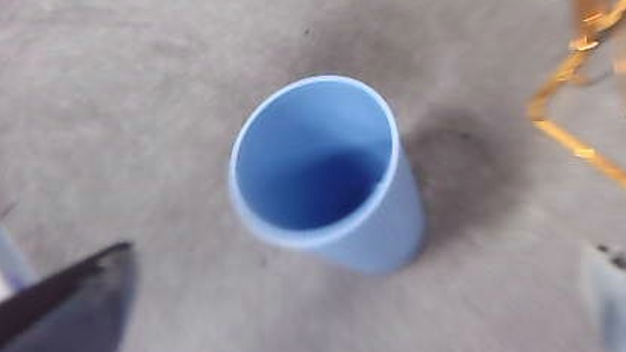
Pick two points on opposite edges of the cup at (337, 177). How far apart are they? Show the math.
Actual size ≈ 7.9 cm
Edge pixels: (236, 212), (406, 155)
Apparent size = √((406 - 236)² + (212 - 155)²) = 179 px
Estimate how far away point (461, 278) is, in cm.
36.3
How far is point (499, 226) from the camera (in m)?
0.369
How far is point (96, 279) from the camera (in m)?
0.112
